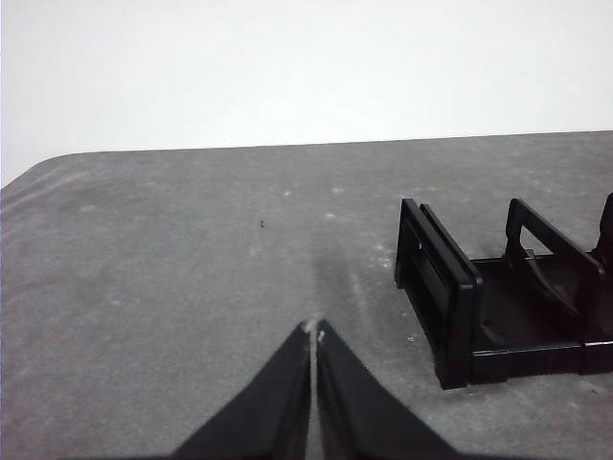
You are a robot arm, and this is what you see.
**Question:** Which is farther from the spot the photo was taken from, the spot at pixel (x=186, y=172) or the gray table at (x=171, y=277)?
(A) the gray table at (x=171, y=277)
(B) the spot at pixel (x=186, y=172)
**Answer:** B

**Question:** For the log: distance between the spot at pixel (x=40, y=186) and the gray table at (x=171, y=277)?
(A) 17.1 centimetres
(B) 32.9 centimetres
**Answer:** B

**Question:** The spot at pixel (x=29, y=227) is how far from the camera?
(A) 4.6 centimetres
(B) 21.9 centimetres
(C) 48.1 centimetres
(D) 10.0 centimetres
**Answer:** C

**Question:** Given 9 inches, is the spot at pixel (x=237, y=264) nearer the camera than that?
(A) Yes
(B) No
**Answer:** B

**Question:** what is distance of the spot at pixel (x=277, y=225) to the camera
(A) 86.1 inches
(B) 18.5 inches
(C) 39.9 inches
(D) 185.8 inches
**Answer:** B

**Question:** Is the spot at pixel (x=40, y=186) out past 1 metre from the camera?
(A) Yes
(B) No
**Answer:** B

